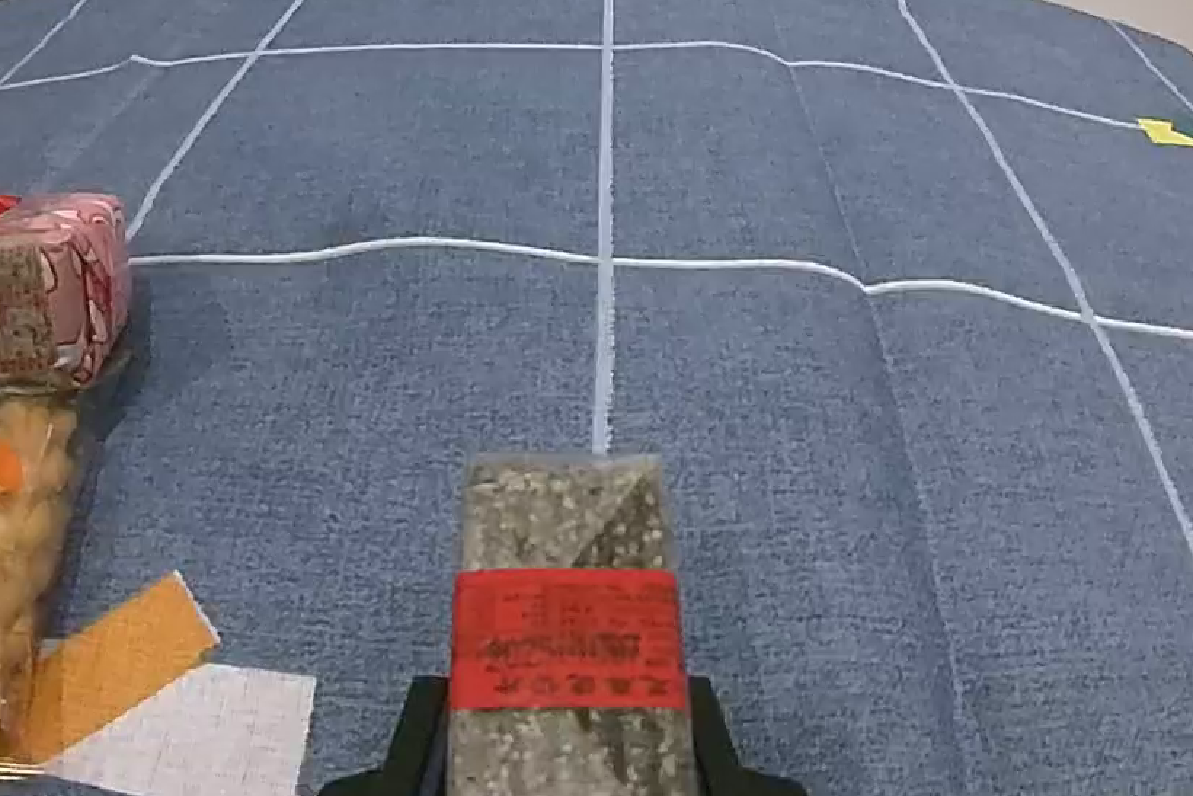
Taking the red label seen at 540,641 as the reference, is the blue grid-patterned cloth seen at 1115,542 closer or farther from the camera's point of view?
farther

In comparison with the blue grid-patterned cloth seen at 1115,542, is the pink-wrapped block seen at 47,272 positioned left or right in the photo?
left

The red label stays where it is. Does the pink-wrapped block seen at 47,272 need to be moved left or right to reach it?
right

